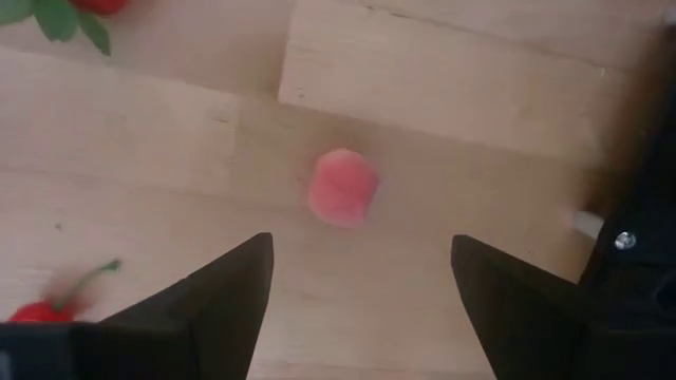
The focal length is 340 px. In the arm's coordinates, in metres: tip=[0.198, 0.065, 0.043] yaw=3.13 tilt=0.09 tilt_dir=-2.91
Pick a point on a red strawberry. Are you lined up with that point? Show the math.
Red strawberry: at (43, 309)
Going straight down, the gripper lands at: (353, 195)
Offset right in the image ~ -0.147 m
Offset up in the image ~ -0.053 m
Image right, in the arm's axes = (cos(yaw), sin(yaw)) = (cos(3.13), sin(3.13)) = (-1.000, 0.012)
Image up, in the arm's axes = (-sin(yaw), cos(yaw)) = (-0.012, -1.000)
Move = offset right * image right + offset up * image up = -0.147 * (-1.000, 0.012) + (-0.053) * (-0.012, -1.000) = (0.148, 0.051) m
Goal = tip + move = (0.198, 0.065) + (0.148, 0.051) = (0.346, 0.116) m
Distance to move = sqrt(0.148**2 + 0.051**2) = 0.157 m
Lined up (within 0.02 m)? 0.157 >= 0.02, so no
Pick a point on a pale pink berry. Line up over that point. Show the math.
Pale pink berry: at (343, 189)
Going straight down, the gripper lands at: (353, 195)
Offset right in the image ~ -0.005 m
Offset up in the image ~ 0.003 m
Image right, in the arm's axes = (cos(yaw), sin(yaw)) = (cos(3.13), sin(3.13)) = (-1.000, 0.012)
Image up, in the arm's axes = (-sin(yaw), cos(yaw)) = (-0.012, -1.000)
Move = offset right * image right + offset up * image up = -0.005 * (-1.000, 0.012) + 0.003 * (-0.012, -1.000) = (0.005, -0.003) m
Goal = tip + move = (0.198, 0.065) + (0.005, -0.003) = (0.203, 0.062) m
Distance to move = sqrt(0.005**2 + (-0.003)**2) = 0.006 m
Lined up to begin with (within 0.02 m)? 0.006 < 0.02, so yes
